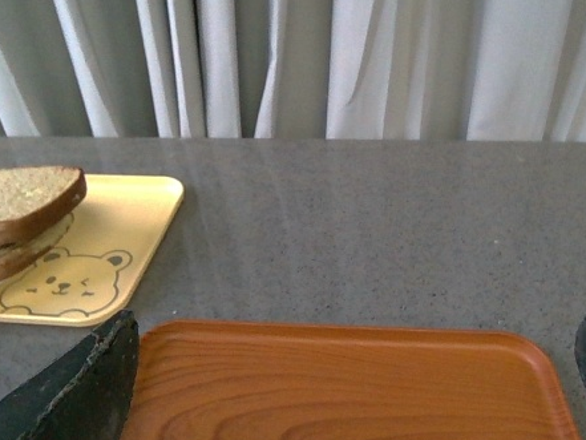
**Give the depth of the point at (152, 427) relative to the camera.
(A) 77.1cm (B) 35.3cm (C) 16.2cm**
(B) 35.3cm

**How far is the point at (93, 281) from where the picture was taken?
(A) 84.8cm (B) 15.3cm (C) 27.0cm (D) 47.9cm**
(D) 47.9cm

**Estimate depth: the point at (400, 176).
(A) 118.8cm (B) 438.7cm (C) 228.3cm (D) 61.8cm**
(D) 61.8cm

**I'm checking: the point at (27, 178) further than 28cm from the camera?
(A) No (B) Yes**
(B) Yes

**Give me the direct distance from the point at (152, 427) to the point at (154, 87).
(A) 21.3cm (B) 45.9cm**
(B) 45.9cm

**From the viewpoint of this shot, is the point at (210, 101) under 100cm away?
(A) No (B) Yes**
(B) Yes

